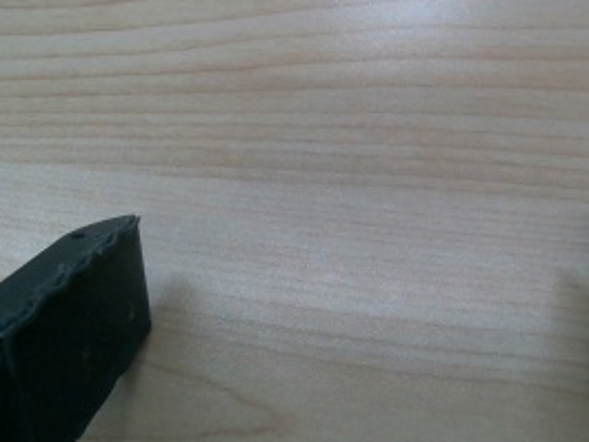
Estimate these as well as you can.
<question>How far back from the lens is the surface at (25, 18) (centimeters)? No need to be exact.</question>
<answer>18 cm</answer>
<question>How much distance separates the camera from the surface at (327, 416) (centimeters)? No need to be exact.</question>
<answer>12 cm</answer>
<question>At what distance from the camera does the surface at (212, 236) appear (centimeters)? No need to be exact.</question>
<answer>14 cm</answer>
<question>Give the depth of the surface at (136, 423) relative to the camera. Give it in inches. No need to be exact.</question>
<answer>5 in</answer>
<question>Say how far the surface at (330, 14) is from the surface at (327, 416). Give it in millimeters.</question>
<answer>130 mm</answer>
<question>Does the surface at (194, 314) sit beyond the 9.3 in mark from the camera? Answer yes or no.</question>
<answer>no</answer>
